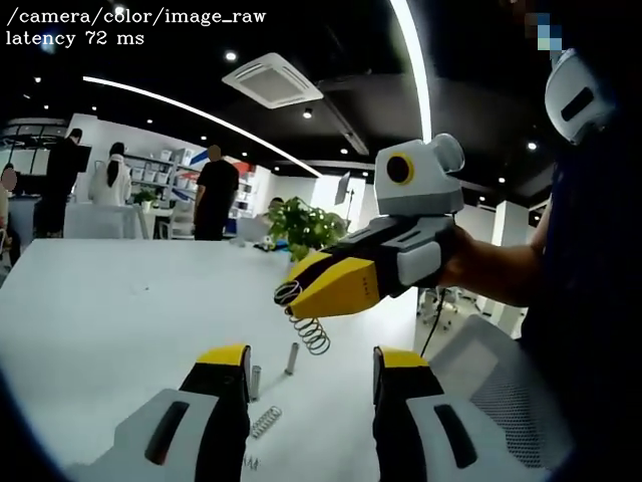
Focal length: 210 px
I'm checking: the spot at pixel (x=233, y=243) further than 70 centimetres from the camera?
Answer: Yes
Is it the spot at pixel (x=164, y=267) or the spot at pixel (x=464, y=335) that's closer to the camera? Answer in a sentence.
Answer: Between the spot at pixel (x=164, y=267) and the spot at pixel (x=464, y=335), the one more in the foreground is the spot at pixel (x=464, y=335).
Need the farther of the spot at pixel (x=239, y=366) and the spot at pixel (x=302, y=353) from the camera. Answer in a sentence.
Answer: Of the spot at pixel (x=239, y=366) and the spot at pixel (x=302, y=353), the one sitting further away is the spot at pixel (x=302, y=353).
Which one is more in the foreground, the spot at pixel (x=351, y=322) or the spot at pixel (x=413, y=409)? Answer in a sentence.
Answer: Measured from the camera, the closer of the spot at pixel (x=351, y=322) and the spot at pixel (x=413, y=409) is the spot at pixel (x=413, y=409).
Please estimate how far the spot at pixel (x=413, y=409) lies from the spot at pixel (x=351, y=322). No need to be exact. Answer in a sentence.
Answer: The distance of the spot at pixel (x=413, y=409) from the spot at pixel (x=351, y=322) is about 52 centimetres.
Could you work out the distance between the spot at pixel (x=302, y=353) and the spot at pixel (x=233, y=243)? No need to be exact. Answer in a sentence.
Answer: The spot at pixel (x=233, y=243) lies at a distance from the spot at pixel (x=302, y=353) of about 113 centimetres.
